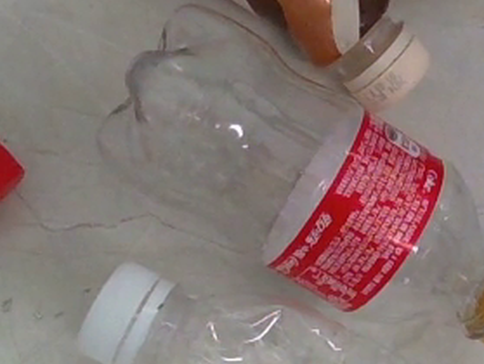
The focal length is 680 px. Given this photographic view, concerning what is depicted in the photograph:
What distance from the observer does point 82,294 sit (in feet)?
0.756

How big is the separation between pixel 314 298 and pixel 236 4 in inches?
4.66

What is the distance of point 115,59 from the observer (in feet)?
0.832

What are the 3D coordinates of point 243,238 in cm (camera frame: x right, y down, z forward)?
(0.1, 1.7, 21.1)

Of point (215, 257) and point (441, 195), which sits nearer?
point (441, 195)

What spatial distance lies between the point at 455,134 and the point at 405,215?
96mm

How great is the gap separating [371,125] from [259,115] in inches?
1.40

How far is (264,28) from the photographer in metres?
0.269

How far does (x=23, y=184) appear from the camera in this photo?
0.235 meters

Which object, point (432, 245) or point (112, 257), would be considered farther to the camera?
point (112, 257)

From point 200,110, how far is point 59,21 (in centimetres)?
8.5

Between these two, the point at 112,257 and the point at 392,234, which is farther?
the point at 112,257

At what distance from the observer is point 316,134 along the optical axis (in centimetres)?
20.0

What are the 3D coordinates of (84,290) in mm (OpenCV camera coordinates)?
(-52, 36, 231)

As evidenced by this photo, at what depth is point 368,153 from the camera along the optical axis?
20.0cm

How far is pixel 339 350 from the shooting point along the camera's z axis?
7.88 inches

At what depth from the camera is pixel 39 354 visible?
0.731 feet

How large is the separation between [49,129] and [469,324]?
6.30 inches

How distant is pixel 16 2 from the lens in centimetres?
25.0

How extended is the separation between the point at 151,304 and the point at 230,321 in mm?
24

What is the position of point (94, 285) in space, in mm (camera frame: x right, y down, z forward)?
(-49, 35, 232)
